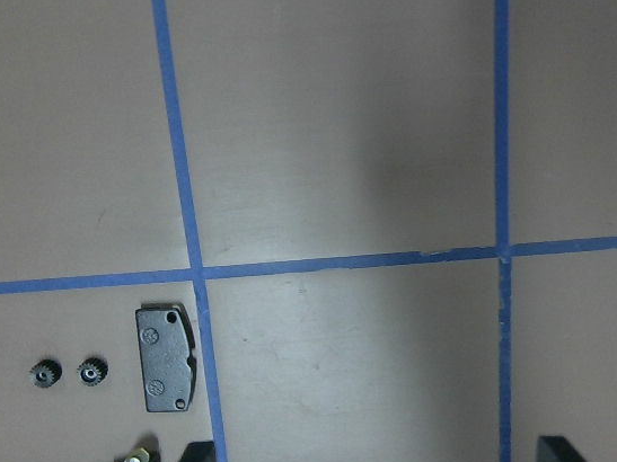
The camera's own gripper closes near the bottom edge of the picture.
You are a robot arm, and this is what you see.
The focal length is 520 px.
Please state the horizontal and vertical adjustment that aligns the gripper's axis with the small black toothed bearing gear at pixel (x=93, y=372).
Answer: Left 21.3 centimeters, down 6.4 centimeters.
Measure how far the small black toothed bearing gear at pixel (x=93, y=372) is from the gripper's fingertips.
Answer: 34.6 centimeters.
